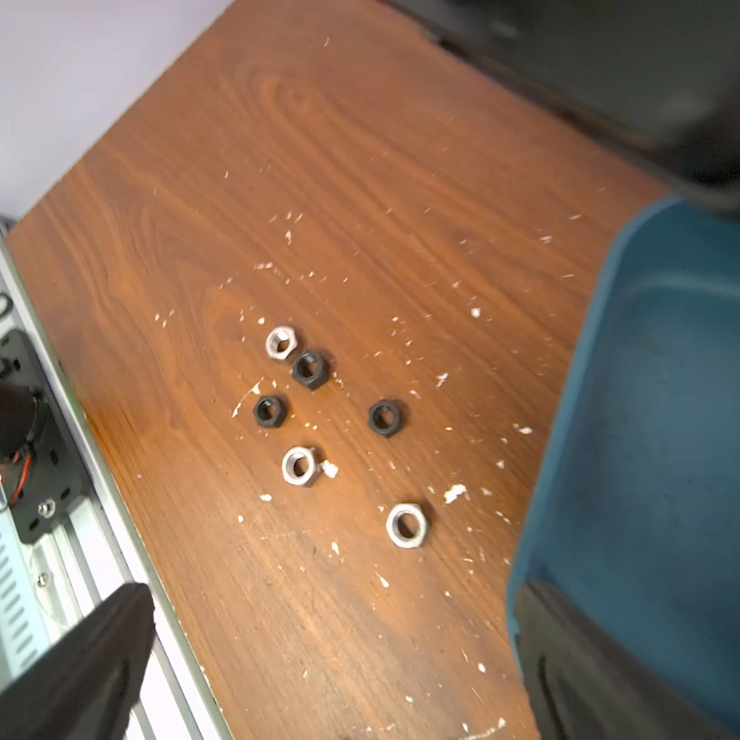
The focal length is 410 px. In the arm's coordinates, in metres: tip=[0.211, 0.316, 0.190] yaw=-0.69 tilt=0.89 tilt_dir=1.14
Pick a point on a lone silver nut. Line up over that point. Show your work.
Lone silver nut: pixel (406, 525)
Going straight down, the gripper lands at: (415, 577)
Gap right in the picture ~ -0.004 m
Gap up in the picture ~ 0.028 m
Picture right, in the arm's axes = (cos(yaw), sin(yaw)) = (cos(-0.69), sin(-0.69)) = (0.771, -0.637)
Picture up, in the arm's axes = (-sin(yaw), cos(yaw)) = (0.637, 0.771)
Move = gap right * picture right + gap up * picture up = -0.004 * (0.771, -0.637) + 0.028 * (0.637, 0.771) = (0.015, 0.024) m
New position = tip + move = (0.211, 0.316) + (0.015, 0.024) = (0.226, 0.340) m
Distance to move = sqrt(0.015**2 + 0.024**2) = 0.028 m
Lined up to begin with (within 0.02 m)? 0.028 >= 0.02, so no
